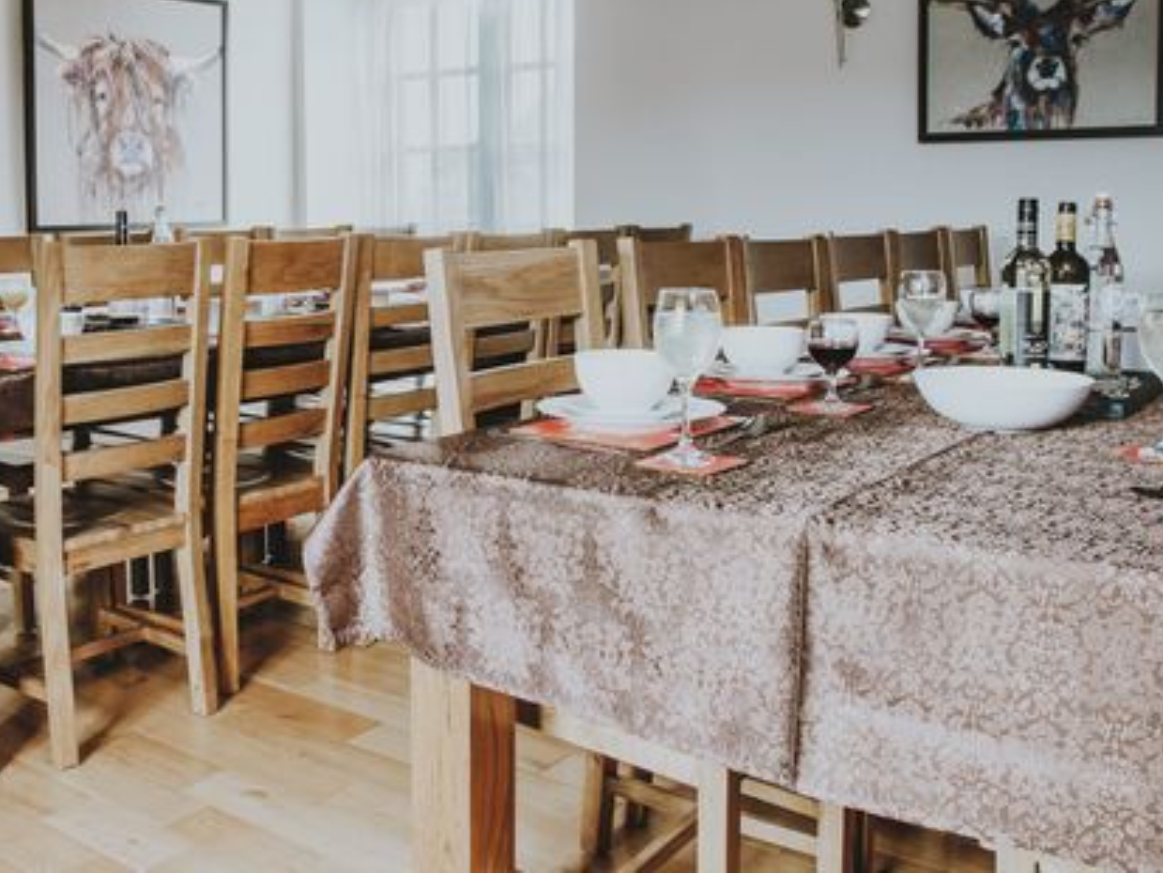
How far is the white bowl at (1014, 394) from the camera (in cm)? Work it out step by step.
Edges: (914, 385), (1093, 385)
Physical size ≈ 19.9 cm
Apparent size = 1093 - 914 = 179 px
Focal length ≈ 1230 px
Depth = focal length * physical size / apparent size = 1230 * 19.9 / 179 = 136.7 cm
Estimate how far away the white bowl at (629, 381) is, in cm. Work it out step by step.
Edges: (577, 381), (672, 381)
Physical size ≈ 11.0 cm
Apparent size = 672 - 577 = 95 px
Depth = focal length * physical size / apparent size = 1230 * 11.0 / 95 = 142.4 cm
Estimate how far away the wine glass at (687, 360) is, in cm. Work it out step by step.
Edges: (686, 288), (686, 468)
Physical size ≈ 19.2 cm
Apparent size = 468 - 288 = 180 px
Depth = focal length * physical size / apparent size = 1230 * 19.2 / 180 = 131.2 cm
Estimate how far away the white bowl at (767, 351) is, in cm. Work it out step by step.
Edges: (720, 351), (805, 351)
Physical size ≈ 12.2 cm
Apparent size = 805 - 720 = 85 px
Depth = focal length * physical size / apparent size = 1230 * 12.2 / 85 = 176.5 cm
